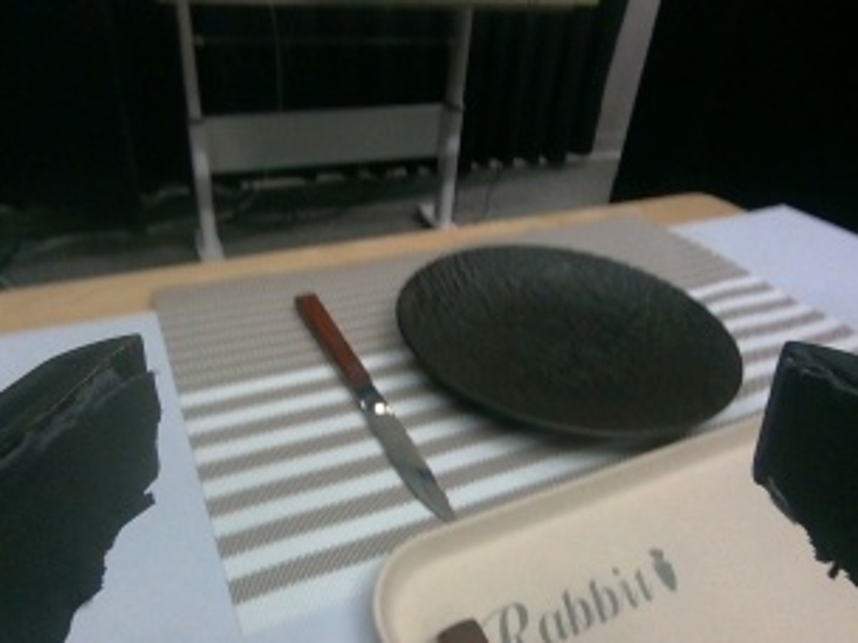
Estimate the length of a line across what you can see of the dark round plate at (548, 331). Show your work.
Physical size ~ 20.2 cm
Edges: (398, 299), (738, 384)
Apparent size = sqrt((738 - 398)**2 + (384 - 299)**2) = 350 px
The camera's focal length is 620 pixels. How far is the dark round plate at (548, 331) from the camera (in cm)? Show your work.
Depth = focal length * physical size / apparent size = 620 * 20.2 / 350 = 35.8 cm
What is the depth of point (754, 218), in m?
0.610
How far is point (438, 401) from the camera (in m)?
0.343
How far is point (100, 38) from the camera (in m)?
1.342
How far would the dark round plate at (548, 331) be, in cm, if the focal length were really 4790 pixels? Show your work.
Depth = focal length * physical size / apparent size = 4790 * 20.2 / 350 = 276.5 cm
